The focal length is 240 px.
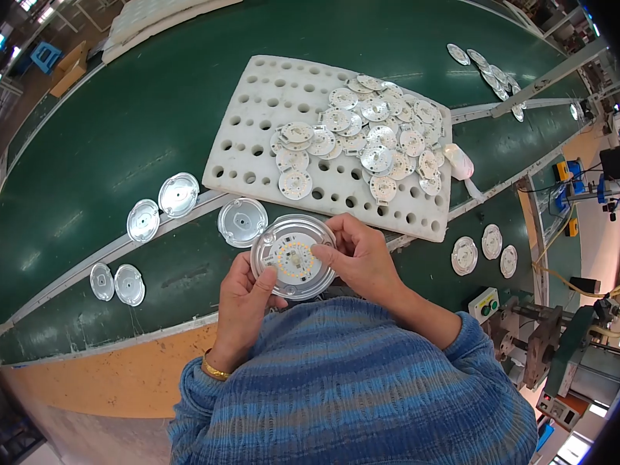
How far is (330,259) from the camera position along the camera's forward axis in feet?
0.917

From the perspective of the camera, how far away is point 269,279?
27.8cm

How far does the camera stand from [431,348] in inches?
8.19

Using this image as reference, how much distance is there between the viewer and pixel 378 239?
0.871 feet

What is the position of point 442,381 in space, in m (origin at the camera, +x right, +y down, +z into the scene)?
(0.129, 0.141, 0.168)

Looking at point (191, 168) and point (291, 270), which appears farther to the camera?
point (191, 168)

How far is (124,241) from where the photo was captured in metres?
0.473

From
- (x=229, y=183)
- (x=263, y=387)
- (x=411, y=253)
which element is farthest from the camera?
(x=411, y=253)

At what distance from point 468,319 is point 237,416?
325 millimetres

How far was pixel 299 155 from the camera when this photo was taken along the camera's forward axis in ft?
1.523

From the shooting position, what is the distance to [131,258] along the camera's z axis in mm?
477

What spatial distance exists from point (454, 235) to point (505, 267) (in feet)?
0.926

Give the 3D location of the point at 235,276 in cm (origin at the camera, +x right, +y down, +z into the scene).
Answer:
(-8.7, 5.2, 26.9)

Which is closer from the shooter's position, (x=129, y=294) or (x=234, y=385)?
(x=234, y=385)

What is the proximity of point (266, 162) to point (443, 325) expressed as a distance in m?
0.427

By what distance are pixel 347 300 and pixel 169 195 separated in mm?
451

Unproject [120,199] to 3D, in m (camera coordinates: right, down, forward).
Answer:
(-0.498, -0.089, 0.476)

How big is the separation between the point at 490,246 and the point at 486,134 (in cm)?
36.3

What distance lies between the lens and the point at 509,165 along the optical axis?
0.578 m

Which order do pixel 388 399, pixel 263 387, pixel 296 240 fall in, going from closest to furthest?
pixel 388 399 < pixel 263 387 < pixel 296 240

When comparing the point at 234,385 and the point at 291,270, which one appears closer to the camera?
the point at 234,385

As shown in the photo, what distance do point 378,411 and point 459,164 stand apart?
0.577 meters

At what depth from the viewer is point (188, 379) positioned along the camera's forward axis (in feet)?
0.803
